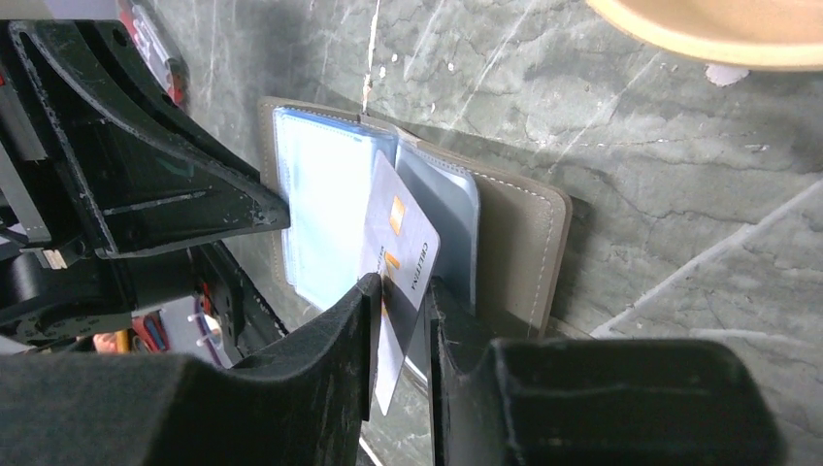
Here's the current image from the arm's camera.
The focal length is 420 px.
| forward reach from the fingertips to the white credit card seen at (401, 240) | 0.006 m. |
